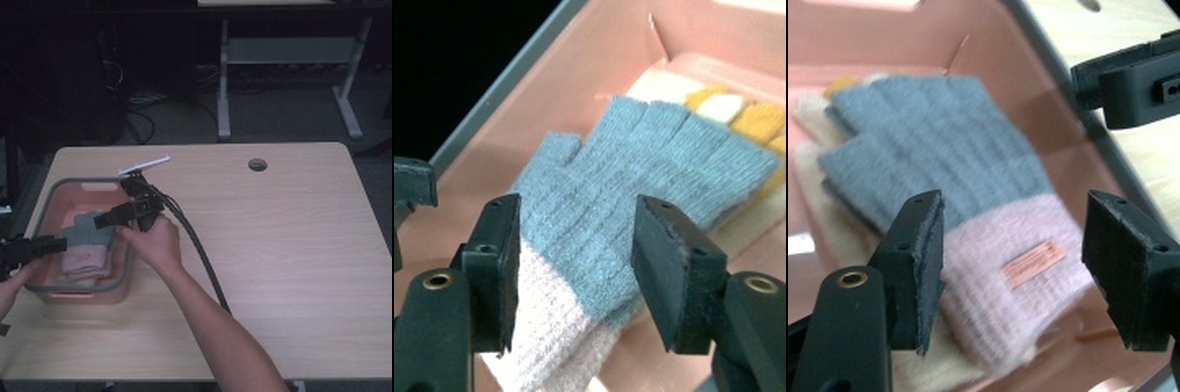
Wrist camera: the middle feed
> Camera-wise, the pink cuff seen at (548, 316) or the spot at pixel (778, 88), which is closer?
The pink cuff seen at (548, 316).
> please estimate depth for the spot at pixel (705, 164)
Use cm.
~16.1 cm.
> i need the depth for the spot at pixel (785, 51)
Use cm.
~20.3 cm.
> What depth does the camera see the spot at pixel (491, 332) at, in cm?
~7.1 cm.
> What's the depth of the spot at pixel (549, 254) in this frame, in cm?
~15.9 cm.
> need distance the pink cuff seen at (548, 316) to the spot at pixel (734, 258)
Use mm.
~103 mm.
